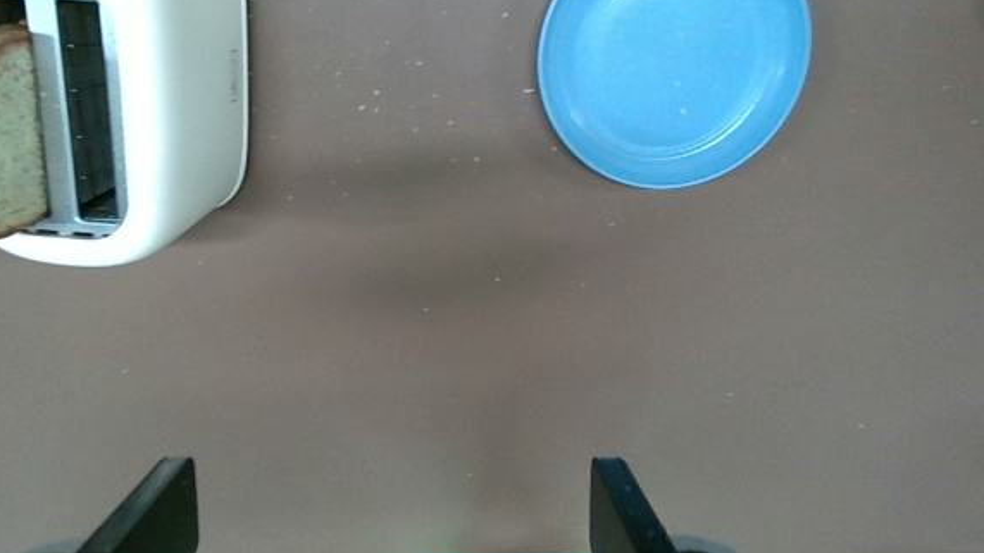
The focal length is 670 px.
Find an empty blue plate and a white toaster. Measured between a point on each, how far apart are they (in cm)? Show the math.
Empty blue plate: pixel (674, 47), depth ≈ 50.6 cm
White toaster: pixel (159, 57), depth ≈ 37.4 cm
Gap across the image ≈ 33.9 cm
Depth gap = 50.6 - 37.4 = 13.2 cm
Straight-line distance = √(gap across the image² + depth gap²) = √(33.9² + 13.2²) = 36.4 cm
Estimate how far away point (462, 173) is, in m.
0.55
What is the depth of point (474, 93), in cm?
52.9
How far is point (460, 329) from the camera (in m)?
0.59
